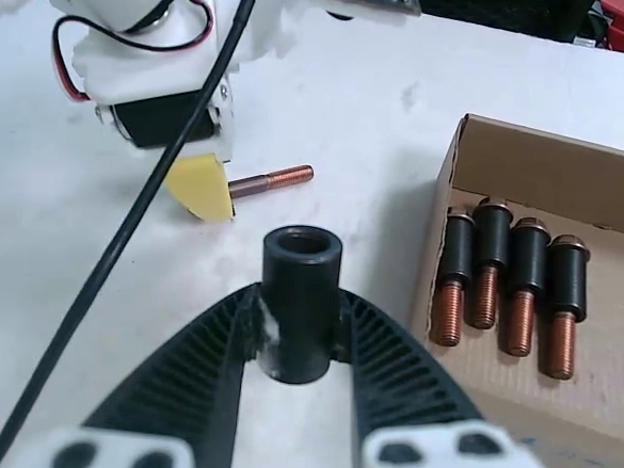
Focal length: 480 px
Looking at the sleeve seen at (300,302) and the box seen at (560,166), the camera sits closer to the sleeve.
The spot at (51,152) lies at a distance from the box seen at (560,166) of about 28.2 cm.
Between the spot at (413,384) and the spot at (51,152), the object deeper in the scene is the spot at (51,152).
